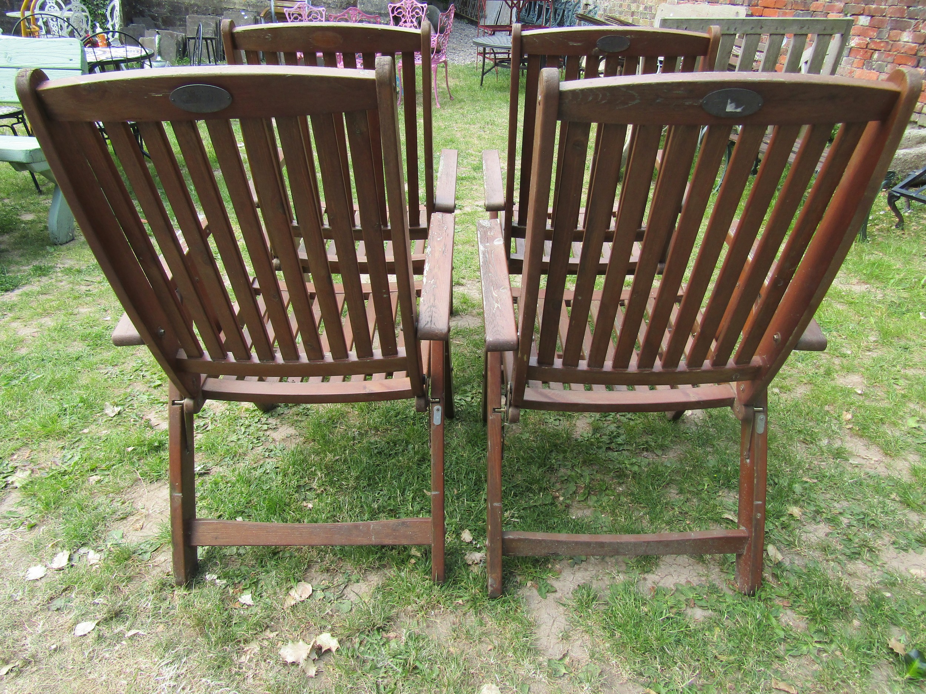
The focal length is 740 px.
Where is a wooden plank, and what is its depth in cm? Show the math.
Location: (697, 86)
Edge pixels: (561, 100), (895, 97)
Span in pixels = √((895 − 561)² + (100 − 97)²) = 334 px
Physical span ≈ 44.9 cm
Distance from the camera = focal length × physical span ÷ span in pixels = 740 × 44.9 ÷ 334 = 99.5 cm
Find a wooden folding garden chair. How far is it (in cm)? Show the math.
Location: (703, 265)
Edge pixels: (492, 594), (792, 76)
Span in pixels = √((792 − 492)² + (594 − 76)²) = 599 px
Physical span ≈ 97.1 cm
Distance from the camera = focal length × physical span ÷ span in pixels = 740 × 97.1 ÷ 599 = 120.0 cm
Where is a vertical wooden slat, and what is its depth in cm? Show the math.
Location: (398, 220)
Edge pixels: (382, 59), (417, 395)
Span in pixels = √((417 − 382)² + (395 − 59)²) = 338 px
Physical span ≈ 52.9 cm
Distance from the camera = focal length × physical span ÷ span in pixels = 740 × 52.9 ÷ 338 = 115.8 cm
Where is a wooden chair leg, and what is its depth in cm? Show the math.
Location: (495, 474)
Edge pixels: (495, 352), (495, 596)
Span in pixels = 596 − 352 = 244 px
Physical span ≈ 47.0 cm
Distance from the camera = focal length × physical span ÷ span in pixels = 740 × 47.0 ÷ 244 = 142.5 cm
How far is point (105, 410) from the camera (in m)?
1.986
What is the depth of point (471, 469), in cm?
177.9
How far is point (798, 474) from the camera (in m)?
1.758
